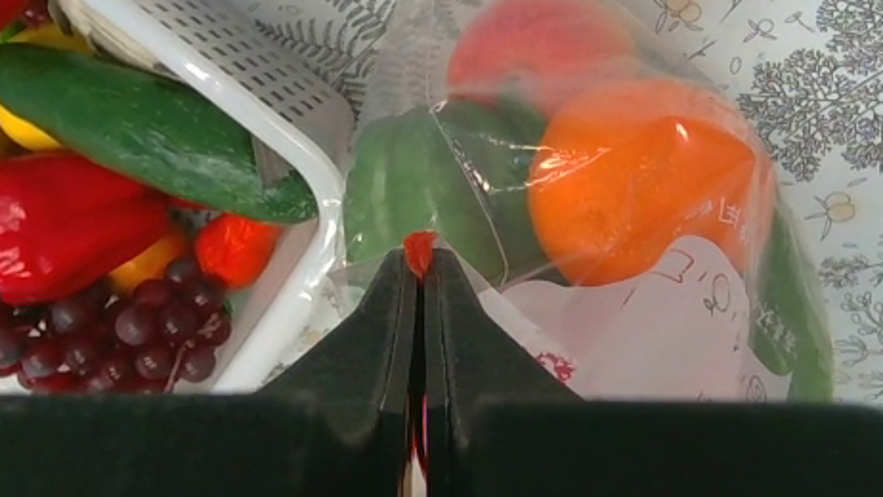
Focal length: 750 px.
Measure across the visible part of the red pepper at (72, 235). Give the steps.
Real size ≈ 7.1 cm
Opposite edges: (38, 153), (91, 282)
Apparent size = √((91 - 38)² + (282 - 153)²) = 139 px
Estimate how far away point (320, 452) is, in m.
0.04
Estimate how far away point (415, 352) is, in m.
0.10
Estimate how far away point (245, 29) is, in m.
0.36
